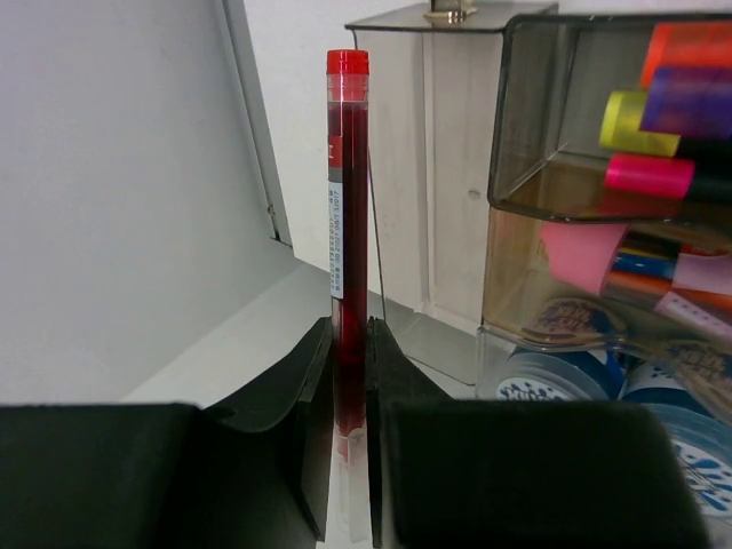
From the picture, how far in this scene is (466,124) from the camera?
0.888ft

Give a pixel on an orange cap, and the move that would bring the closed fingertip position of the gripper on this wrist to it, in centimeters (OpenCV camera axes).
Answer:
[686, 46], offset (13.0, -10.8, 2.4)

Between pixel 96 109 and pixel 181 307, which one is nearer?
pixel 96 109

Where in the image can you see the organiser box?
(516, 137)

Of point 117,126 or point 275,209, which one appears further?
point 275,209

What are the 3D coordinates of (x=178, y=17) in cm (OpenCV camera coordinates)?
(-16.0, -21.6, 37.2)

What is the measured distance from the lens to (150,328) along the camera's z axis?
46.4 centimetres

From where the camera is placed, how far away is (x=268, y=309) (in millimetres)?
562

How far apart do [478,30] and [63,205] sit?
344 millimetres

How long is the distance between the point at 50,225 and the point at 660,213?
416mm

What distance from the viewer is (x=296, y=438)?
2.75 inches

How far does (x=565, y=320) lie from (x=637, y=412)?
0.816 feet

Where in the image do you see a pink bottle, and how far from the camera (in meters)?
[579, 255], 0.225 meters

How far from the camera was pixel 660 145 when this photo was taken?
0.19 metres

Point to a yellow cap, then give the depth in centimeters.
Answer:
(635, 124), 19.7 centimeters

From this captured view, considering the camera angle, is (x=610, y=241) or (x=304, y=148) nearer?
(x=610, y=241)

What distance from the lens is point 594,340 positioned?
24.2 centimetres

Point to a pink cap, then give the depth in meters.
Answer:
[650, 175], 0.194 meters

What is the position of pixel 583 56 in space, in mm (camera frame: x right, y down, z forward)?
(103, -105, 214)

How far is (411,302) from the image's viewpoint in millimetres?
378

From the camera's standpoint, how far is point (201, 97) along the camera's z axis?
0.41 m

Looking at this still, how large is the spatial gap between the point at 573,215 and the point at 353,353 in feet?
0.43

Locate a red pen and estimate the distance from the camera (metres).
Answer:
[349,195], 0.104 metres
